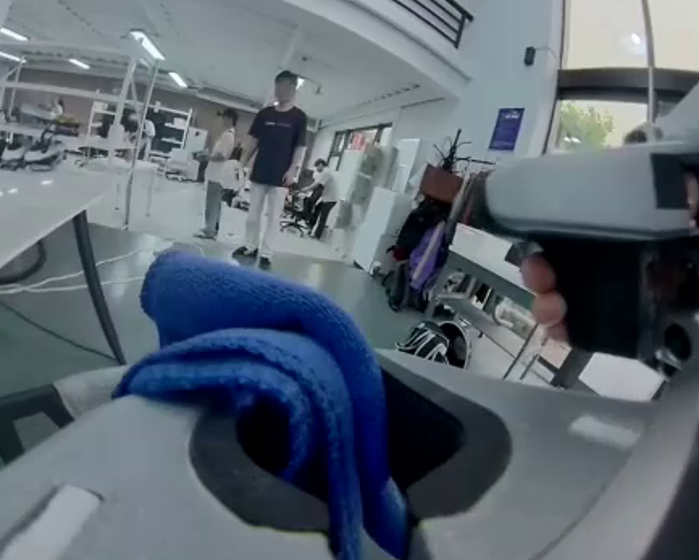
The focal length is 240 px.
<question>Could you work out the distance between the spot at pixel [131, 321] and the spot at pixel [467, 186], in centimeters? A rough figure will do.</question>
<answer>They're about 253 cm apart.</answer>
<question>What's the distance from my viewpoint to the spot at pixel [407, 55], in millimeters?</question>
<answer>About 1788 mm from the camera.</answer>
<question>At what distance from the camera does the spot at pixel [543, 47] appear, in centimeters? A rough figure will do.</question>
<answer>About 127 cm from the camera.</answer>
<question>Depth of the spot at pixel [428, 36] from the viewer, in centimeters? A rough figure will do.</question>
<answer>Roughly 166 cm.</answer>
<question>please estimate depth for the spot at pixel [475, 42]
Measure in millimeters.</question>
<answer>1905 mm.</answer>
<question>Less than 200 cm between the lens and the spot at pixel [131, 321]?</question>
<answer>Yes.</answer>
